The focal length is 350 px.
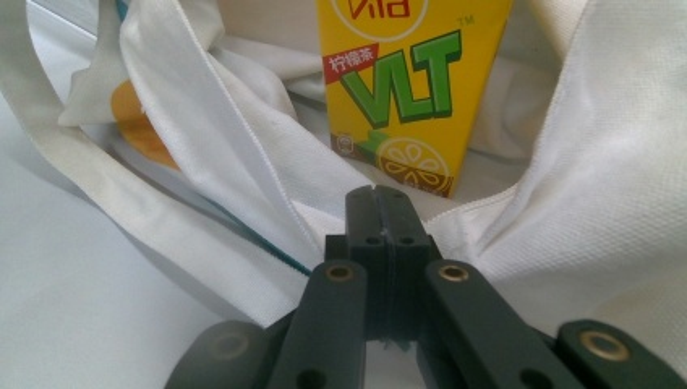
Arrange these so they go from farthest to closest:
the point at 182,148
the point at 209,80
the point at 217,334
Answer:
the point at 182,148 > the point at 209,80 > the point at 217,334

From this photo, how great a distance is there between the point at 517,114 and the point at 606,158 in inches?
4.02

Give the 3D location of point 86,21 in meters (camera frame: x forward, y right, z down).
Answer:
(0.304, -0.223, -0.150)

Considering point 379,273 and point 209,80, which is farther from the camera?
point 209,80

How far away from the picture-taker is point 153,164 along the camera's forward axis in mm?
195

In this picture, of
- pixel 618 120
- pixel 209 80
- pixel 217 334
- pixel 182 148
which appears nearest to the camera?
pixel 217 334

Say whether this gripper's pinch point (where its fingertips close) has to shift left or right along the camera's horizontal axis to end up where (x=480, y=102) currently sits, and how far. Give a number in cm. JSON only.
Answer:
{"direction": "right", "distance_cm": 4.1}

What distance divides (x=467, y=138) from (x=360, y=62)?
0.05 metres

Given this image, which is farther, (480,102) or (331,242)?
(480,102)

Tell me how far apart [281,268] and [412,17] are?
3.77 inches

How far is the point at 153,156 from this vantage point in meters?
0.20

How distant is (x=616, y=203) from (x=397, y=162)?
10.0cm

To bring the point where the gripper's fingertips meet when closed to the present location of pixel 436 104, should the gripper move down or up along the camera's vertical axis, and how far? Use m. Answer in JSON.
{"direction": "up", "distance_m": 0.041}

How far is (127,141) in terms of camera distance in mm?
206

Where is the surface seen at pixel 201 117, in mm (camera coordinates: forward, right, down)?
(128, -51, -28)

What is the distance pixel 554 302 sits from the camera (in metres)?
0.09

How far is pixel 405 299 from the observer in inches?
3.02

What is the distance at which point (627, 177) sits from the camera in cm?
7.2

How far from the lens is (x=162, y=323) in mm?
139

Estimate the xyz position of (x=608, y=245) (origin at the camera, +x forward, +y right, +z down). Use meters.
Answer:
(0.071, 0.054, 0.011)

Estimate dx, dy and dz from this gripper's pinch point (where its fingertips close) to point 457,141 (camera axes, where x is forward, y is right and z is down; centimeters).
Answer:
(3.0, 3.8, -2.8)

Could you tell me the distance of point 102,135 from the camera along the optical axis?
0.21 m

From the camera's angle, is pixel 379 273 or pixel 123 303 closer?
pixel 379 273

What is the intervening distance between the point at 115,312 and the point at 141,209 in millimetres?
47

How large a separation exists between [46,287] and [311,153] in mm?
128

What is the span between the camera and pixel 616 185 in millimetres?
73

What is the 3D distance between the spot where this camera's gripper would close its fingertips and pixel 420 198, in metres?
0.07
